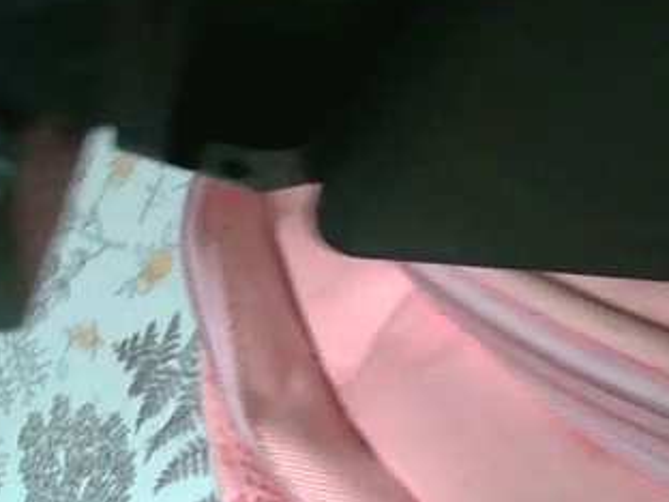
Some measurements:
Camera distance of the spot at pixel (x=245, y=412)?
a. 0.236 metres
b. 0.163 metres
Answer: b.
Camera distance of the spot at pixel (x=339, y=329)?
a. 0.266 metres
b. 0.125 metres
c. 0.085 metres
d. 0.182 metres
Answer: d.
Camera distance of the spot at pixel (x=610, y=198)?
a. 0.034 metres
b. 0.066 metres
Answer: b.
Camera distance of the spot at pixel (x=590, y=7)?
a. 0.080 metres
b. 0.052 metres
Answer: b.
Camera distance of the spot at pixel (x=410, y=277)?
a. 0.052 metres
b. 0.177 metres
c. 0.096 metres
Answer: b.
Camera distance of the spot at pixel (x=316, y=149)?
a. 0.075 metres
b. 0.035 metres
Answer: a.
